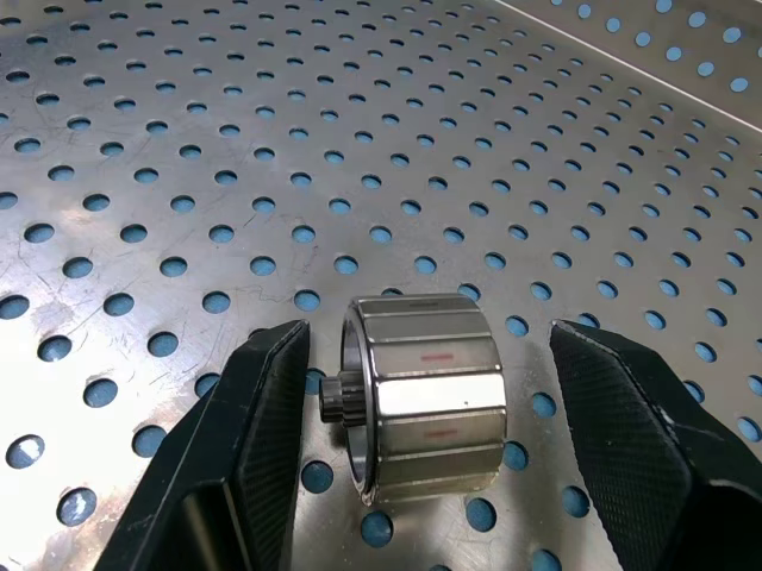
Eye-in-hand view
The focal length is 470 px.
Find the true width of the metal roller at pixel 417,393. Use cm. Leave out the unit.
3.5
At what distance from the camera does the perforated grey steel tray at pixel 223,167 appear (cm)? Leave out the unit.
14.6
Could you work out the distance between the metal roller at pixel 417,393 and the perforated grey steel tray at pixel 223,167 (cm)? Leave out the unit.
10.1
